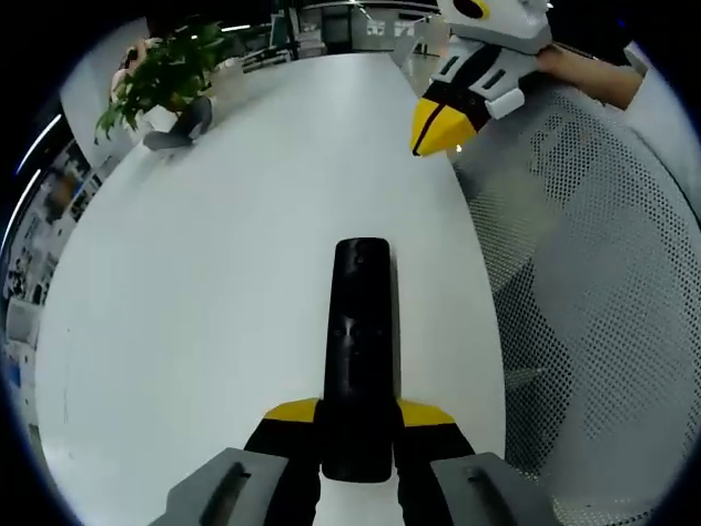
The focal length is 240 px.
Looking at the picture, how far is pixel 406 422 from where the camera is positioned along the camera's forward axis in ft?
0.251

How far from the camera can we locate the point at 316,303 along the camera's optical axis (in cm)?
15.8

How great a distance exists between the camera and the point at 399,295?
15.5 centimetres

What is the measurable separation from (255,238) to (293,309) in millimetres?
80

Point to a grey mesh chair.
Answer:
[593, 286]

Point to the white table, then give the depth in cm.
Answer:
[217, 299], 16.6 cm

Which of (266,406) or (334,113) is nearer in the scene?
(266,406)

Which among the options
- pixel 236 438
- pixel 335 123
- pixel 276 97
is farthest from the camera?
pixel 276 97

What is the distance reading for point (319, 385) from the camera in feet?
0.420

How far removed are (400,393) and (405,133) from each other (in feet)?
0.980

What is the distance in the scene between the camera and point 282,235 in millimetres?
192

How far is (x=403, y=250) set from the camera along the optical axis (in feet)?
0.574

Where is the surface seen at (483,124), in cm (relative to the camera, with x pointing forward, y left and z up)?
(13.1, -9.5, 10.5)

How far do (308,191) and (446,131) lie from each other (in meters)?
0.137

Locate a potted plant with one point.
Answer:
(166,76)

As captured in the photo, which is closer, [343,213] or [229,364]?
[229,364]

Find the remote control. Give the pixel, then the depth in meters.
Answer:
(358, 358), 0.109 meters

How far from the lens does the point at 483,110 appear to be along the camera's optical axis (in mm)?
121

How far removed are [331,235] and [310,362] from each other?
99 mm

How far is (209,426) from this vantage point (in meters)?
0.112

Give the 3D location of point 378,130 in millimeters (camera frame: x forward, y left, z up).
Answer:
(283, -36, 183)
